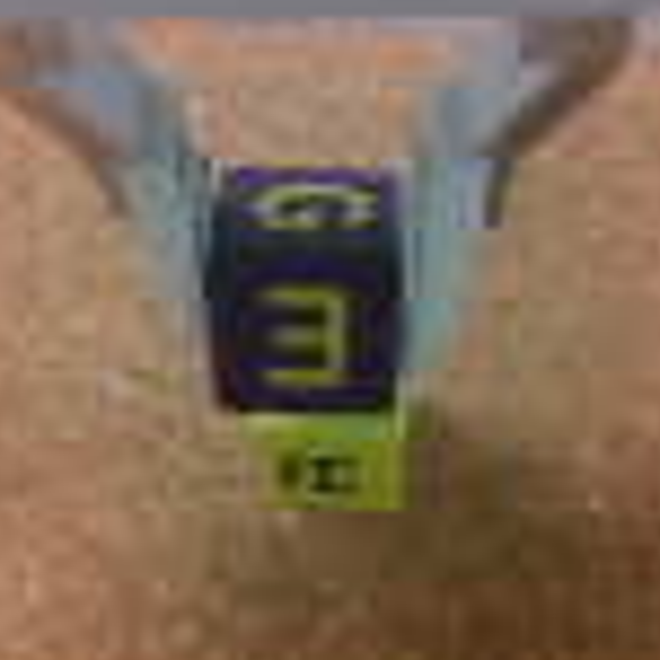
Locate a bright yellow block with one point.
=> (x=330, y=470)
